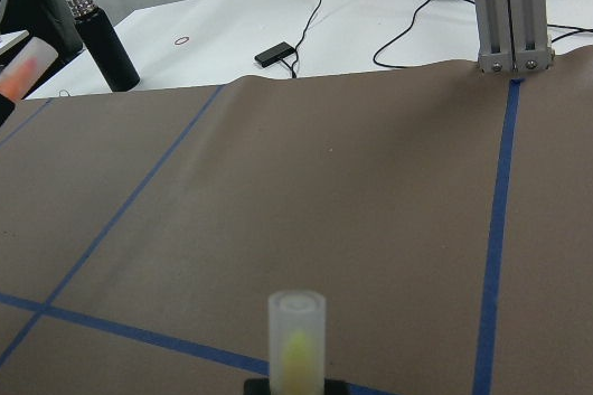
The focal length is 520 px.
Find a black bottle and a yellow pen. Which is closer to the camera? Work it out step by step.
Black bottle: pixel (112, 54), depth: about 112.4 cm
Yellow pen: pixel (297, 346), depth: about 14.3 cm
Depths: 14.3 < 112.4
Answer: yellow pen
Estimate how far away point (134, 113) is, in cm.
80.8
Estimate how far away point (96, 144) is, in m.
0.769
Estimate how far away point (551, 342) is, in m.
0.321
